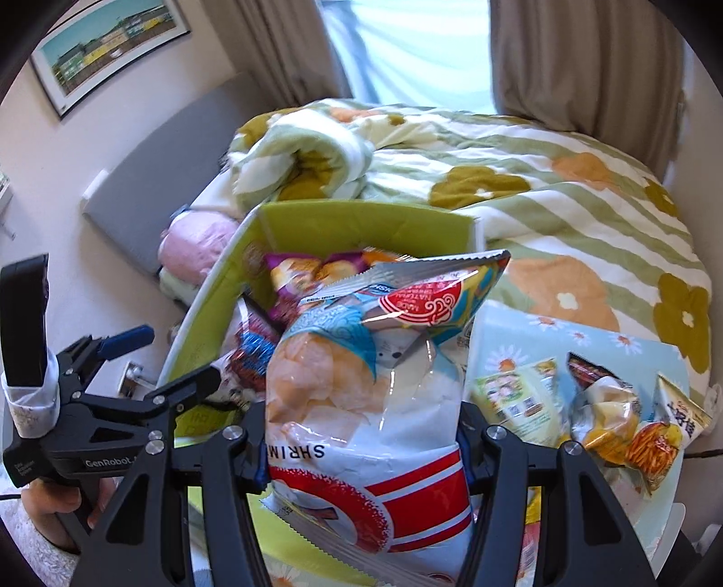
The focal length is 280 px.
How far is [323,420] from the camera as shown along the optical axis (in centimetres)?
7.3

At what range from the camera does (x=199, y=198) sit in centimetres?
92.5

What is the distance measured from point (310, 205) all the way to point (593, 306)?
1.844ft

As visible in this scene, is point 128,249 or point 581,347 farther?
point 128,249

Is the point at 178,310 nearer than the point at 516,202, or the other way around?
the point at 516,202

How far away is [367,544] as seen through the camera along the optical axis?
6.0cm

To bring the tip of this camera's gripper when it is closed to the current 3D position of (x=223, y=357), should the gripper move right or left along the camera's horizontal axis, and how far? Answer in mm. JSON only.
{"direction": "left", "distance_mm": 139}

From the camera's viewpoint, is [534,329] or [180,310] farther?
[180,310]

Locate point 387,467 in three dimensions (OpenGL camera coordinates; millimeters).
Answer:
(6, -41, -62)

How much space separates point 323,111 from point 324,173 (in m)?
0.604

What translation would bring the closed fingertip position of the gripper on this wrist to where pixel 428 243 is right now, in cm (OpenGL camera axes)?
(6.5, 10.0, -13.8)

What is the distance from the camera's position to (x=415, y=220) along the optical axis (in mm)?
255

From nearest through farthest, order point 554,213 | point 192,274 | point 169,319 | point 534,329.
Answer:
point 534,329
point 554,213
point 192,274
point 169,319

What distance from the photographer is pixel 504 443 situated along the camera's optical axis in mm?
69

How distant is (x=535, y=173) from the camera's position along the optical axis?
2.055 ft

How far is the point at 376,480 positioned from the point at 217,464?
4.4cm

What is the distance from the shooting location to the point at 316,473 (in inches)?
2.51

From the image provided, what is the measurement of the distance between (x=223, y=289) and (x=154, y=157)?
100.5 cm

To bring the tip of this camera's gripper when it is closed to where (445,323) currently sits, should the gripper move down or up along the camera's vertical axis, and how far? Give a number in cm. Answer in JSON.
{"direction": "up", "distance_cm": 3.2}

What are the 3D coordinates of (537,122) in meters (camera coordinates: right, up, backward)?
(0.700, 0.739, -0.756)

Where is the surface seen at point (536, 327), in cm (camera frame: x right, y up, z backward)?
(20.8, -2.5, -28.6)

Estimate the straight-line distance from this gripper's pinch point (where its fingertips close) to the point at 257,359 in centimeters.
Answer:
16.1

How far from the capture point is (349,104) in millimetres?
990

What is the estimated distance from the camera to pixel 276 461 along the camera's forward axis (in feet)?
0.227

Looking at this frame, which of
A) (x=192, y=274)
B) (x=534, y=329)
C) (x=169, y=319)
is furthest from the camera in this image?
(x=169, y=319)

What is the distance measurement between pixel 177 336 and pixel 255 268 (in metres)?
0.124

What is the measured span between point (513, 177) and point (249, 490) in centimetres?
82.8
